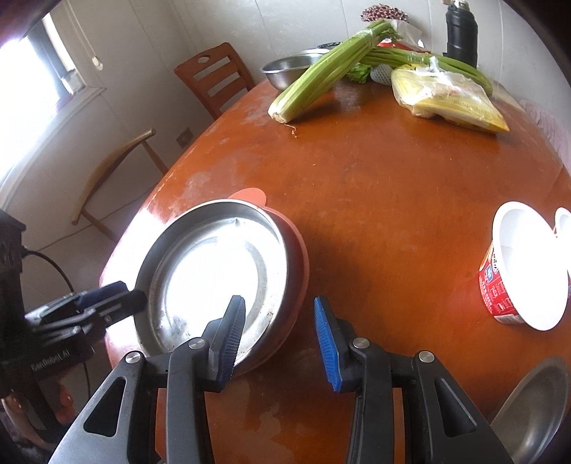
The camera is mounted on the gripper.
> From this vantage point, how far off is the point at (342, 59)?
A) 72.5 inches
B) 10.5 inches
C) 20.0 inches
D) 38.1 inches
B
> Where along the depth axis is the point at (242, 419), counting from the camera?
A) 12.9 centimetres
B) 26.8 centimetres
A
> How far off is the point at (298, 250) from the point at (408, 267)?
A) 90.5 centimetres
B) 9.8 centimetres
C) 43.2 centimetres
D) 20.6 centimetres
B
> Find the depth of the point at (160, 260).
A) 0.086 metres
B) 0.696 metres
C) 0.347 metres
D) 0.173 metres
D
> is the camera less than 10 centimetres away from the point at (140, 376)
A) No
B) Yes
B
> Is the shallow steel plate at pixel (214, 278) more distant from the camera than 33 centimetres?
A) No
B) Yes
A
